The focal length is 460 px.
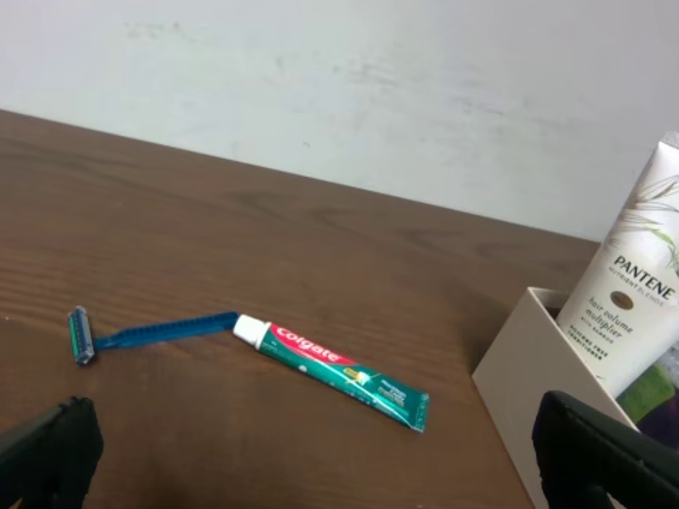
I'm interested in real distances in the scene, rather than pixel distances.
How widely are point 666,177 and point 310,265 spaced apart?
28.3cm

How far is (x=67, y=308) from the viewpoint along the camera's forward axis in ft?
1.026

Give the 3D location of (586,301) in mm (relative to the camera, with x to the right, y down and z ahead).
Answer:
(144, 28, 279)

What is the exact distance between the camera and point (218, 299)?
36.7 cm

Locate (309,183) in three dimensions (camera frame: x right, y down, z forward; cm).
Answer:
(-4.1, -9.4, 60.5)

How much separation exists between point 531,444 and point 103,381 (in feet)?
0.890

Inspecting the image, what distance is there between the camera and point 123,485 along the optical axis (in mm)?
227

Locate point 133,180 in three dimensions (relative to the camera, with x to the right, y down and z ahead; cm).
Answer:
(-22.7, -8.1, 48.9)

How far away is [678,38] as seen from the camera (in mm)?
552

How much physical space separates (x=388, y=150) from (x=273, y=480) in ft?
1.473

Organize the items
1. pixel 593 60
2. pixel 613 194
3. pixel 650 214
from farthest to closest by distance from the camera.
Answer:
pixel 613 194 > pixel 593 60 > pixel 650 214

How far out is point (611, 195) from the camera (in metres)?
0.657

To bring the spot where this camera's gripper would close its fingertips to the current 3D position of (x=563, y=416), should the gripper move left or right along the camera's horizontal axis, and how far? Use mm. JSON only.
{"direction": "right", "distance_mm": 50}

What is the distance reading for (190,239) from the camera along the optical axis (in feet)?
1.391

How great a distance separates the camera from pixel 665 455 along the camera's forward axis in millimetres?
70

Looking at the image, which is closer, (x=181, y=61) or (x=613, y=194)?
(x=181, y=61)

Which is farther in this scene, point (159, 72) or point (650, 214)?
point (159, 72)

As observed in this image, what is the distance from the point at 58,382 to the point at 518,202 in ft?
1.940

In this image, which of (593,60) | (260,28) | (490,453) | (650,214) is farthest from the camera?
(593,60)

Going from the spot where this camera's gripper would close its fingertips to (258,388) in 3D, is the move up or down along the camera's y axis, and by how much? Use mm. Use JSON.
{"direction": "down", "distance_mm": 56}

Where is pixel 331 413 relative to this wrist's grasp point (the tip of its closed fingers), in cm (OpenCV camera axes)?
(0.2, 7.1, 20.9)

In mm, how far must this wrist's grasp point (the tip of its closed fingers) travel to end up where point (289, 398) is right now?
221

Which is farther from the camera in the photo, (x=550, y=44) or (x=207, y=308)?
(x=550, y=44)

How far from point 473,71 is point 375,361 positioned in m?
0.383

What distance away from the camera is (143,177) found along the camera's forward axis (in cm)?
50.2

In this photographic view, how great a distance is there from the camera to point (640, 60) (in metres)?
0.562

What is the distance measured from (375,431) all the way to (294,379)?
0.210 feet
